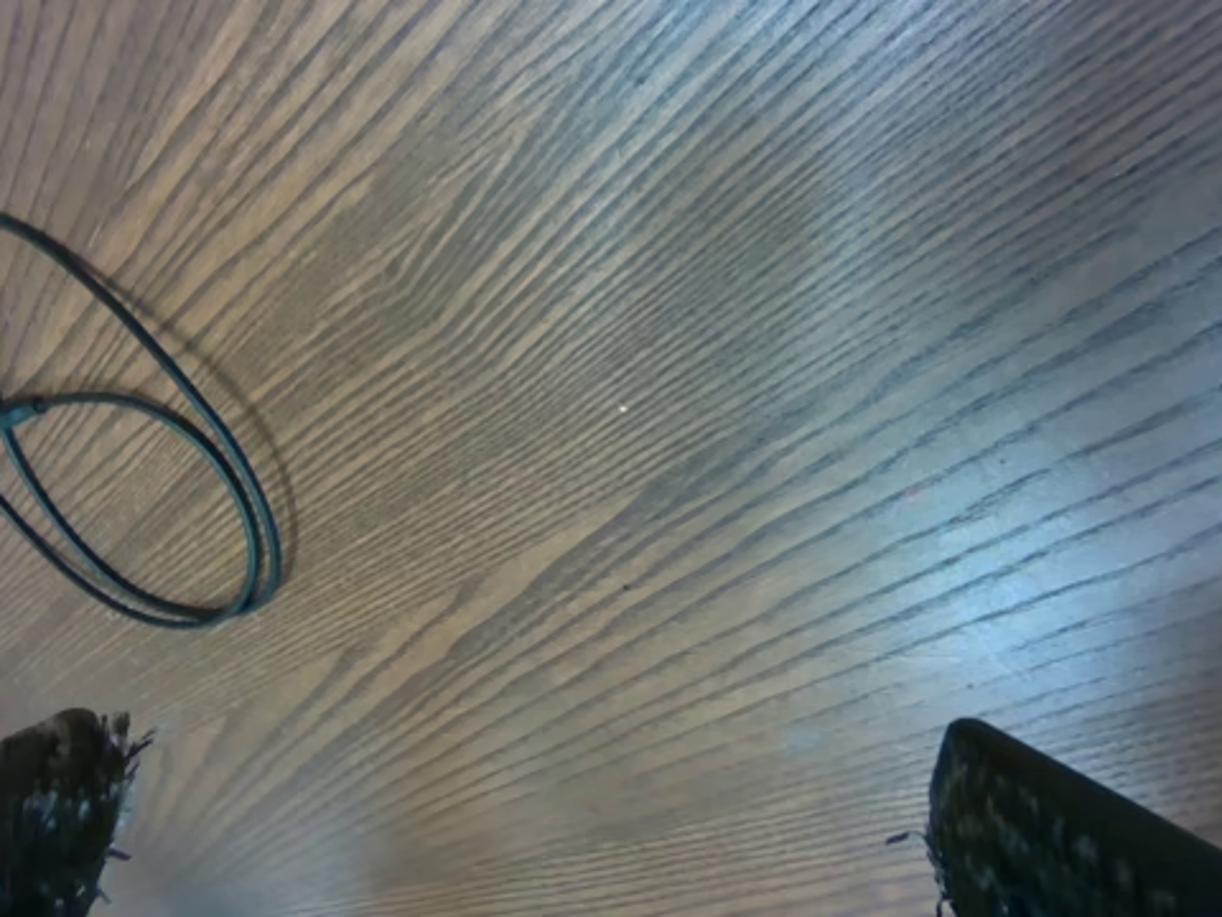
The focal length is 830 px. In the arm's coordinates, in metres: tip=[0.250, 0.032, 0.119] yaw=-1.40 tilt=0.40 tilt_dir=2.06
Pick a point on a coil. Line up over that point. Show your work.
Coil: pixel (255, 531)
Where the gripper would land: (742, 338)
Gap right in the picture ≈ -0.166 m
Gap up in the picture ≈ -0.106 m
Picture right, in the arm's axes = (cos(yaw), sin(yaw)) = (cos(-1.40), sin(-1.40)) = (0.170, -0.985)
Picture up, in the arm's axes = (-sin(yaw), cos(yaw)) = (0.985, 0.170)
Move = gap right × picture right + gap up × picture up = -0.166 × (0.170, -0.985) + (-0.106) × (0.985, 0.170) = (-0.133, 0.145) m
Goal = tip + move = (0.250, 0.032) + (-0.133, 0.145) = (0.117, 0.177) m
Distance to move = √((-0.133)² + 0.145²) = 0.197 m
Lined up before the move (within 0.02 m)? 0.197 ≥ 0.02, so no
